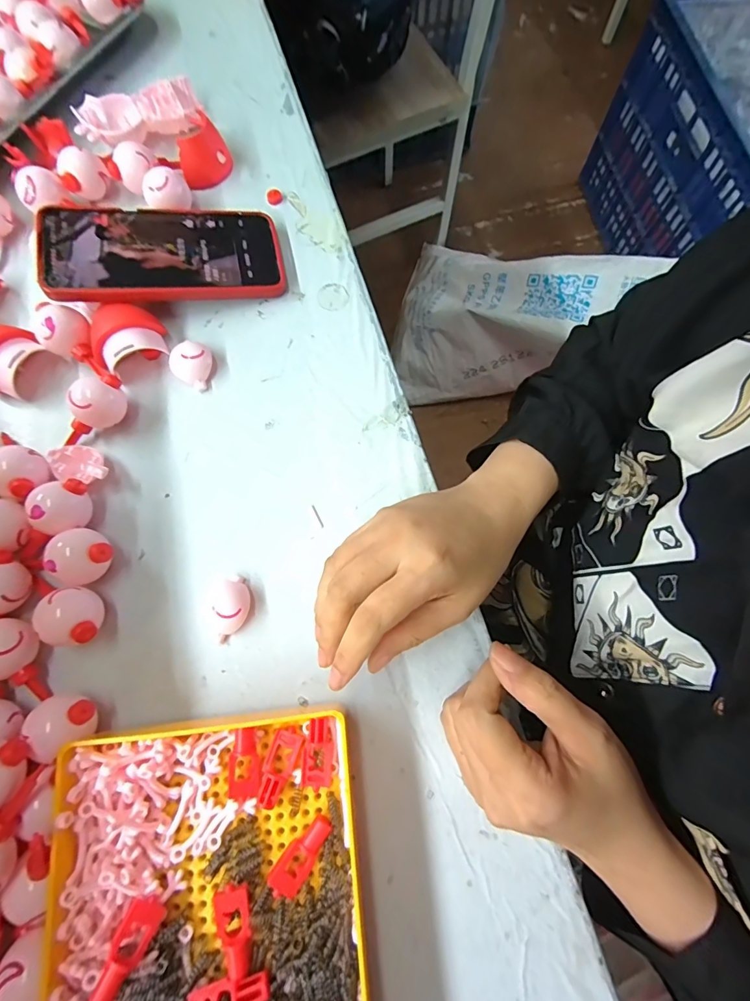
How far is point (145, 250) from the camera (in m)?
0.318
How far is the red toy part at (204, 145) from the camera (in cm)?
35.9
